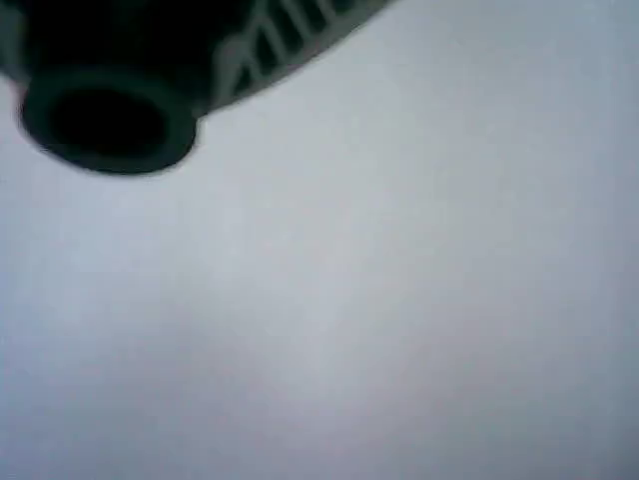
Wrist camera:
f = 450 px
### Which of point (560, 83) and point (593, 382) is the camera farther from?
My answer is point (593, 382).

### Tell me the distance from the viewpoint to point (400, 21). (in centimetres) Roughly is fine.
The depth is 16 centimetres.

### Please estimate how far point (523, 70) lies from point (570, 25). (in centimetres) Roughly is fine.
Best guess: 2 centimetres.

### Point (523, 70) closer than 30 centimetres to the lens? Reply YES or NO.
YES.

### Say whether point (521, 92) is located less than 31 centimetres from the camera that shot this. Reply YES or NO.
YES.

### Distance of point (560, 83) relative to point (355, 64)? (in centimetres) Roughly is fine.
Roughly 8 centimetres in a straight line.

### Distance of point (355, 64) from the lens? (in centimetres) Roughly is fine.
It's about 17 centimetres away.

